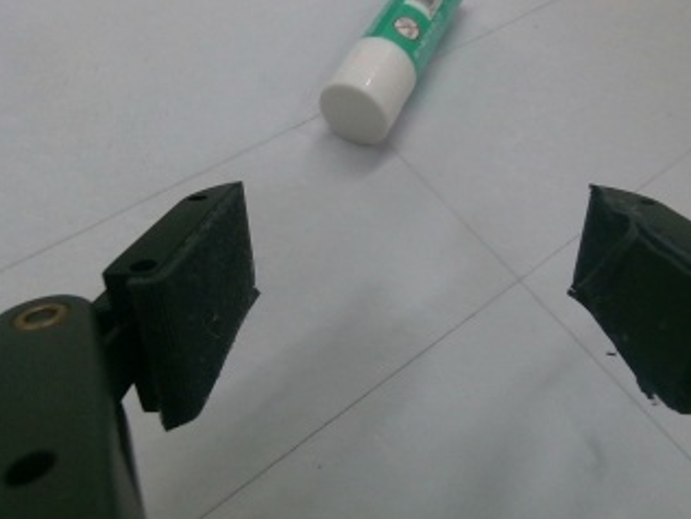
Figure out the depth difference between the surface at (550, 64) and the closer surface at (201, 428)
6.3 cm
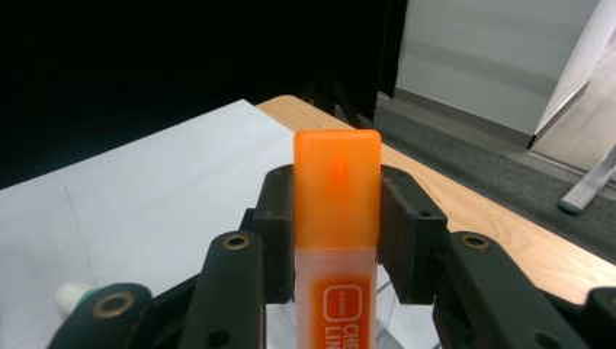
Figure out the depth difference between the surface at (119, 223) and the closer surface at (379, 224)
26.4 cm
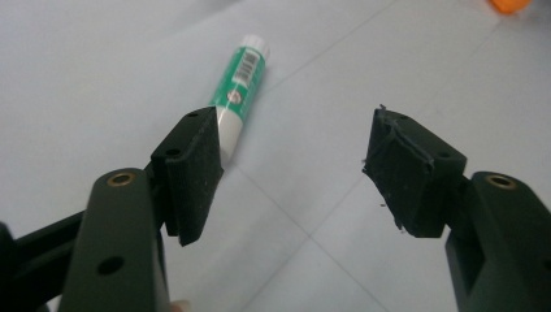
Figure out the depth difference between the surface at (265, 81) and the closer surface at (373, 207)
4.2 cm
